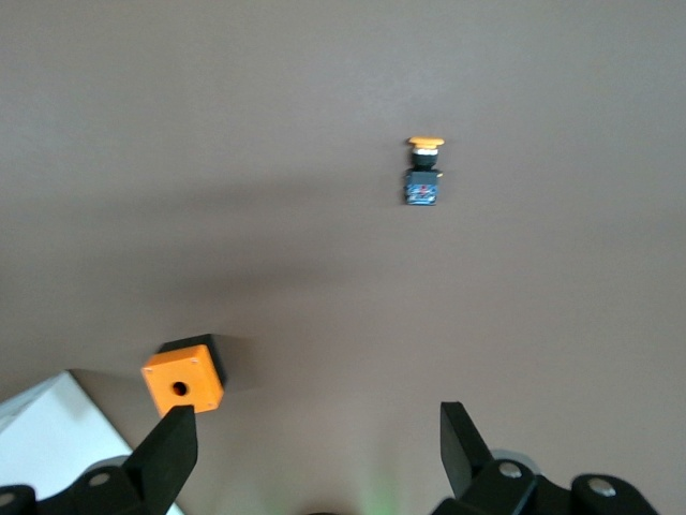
Seen from the wrist camera, should the robot steer its gripper right or left to approach the orange-capped button at (422, 172)? Answer in JSON. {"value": "right"}
In the camera image, which way does the gripper travel when it goes straight from the orange cube at (184, 381) over to the orange-capped button at (422, 172): left or right? Answer in JSON. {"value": "right"}
Trimming the image upward from its lower edge, which of the orange cube at (184, 381) or the orange-capped button at (422, 172) is the last to be trimmed off? Answer in JSON. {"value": "the orange-capped button"}
To line up the gripper with the orange cube at (184, 381), which way, right or left, should the orange cube at (184, 381) be moved in the camera's view? Answer in JSON. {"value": "right"}
